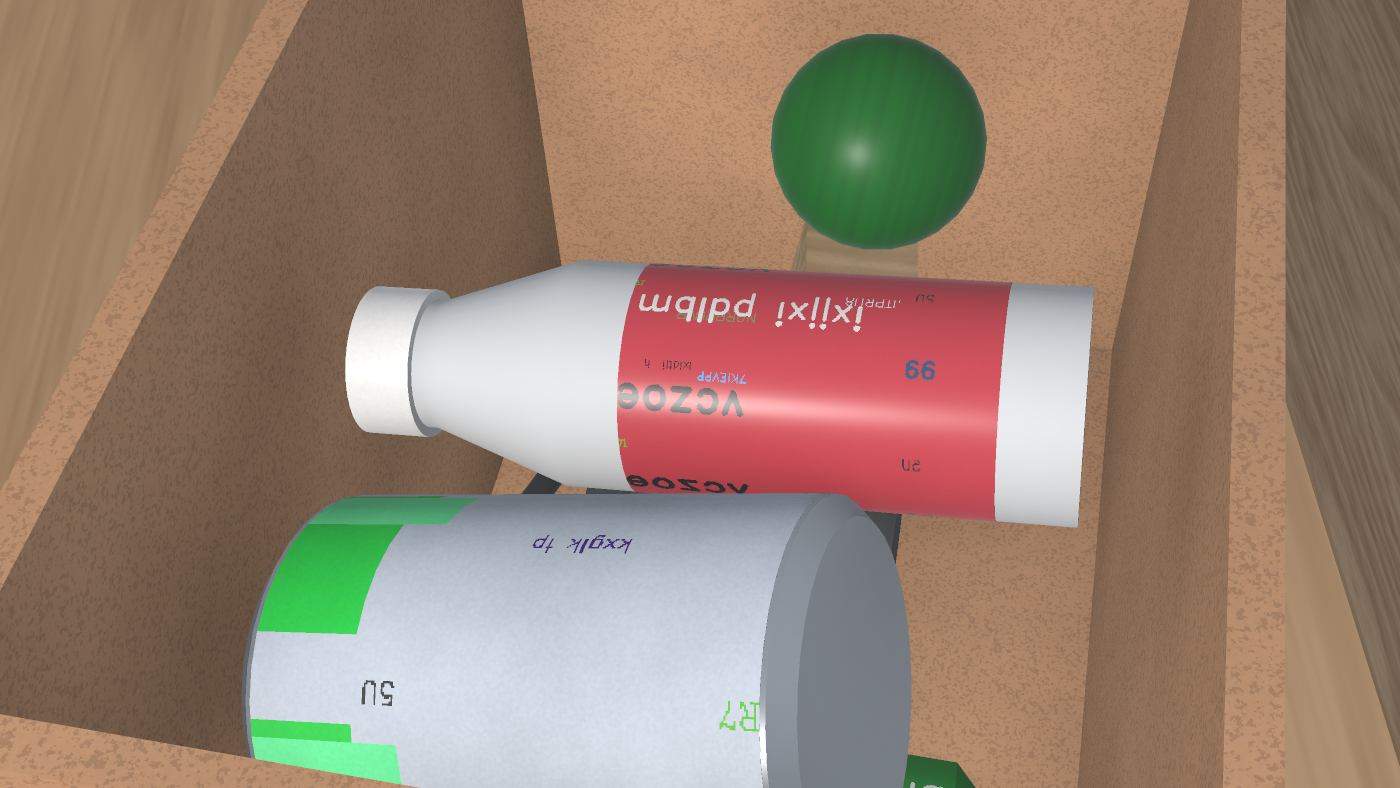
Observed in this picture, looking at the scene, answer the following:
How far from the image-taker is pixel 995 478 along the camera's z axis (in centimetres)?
31.8

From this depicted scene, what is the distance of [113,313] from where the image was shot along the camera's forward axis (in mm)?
307

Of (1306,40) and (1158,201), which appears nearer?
(1158,201)

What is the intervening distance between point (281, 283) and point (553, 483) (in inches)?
4.08

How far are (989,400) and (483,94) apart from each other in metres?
0.219

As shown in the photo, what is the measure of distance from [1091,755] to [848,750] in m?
0.160

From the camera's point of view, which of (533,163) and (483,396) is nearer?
(483,396)

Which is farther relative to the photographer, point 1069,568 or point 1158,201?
point 1069,568

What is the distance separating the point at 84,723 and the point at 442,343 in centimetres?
9.6

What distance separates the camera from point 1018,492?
1.046 feet

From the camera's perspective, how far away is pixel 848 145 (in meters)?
0.443

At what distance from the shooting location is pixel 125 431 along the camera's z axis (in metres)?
0.305

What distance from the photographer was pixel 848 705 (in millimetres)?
311

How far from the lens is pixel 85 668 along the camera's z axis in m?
0.302

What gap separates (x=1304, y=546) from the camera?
20.73 inches

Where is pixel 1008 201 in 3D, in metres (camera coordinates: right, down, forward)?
(0.092, -0.058, 0.531)

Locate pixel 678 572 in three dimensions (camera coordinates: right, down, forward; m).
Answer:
(-0.004, 0.030, 0.301)
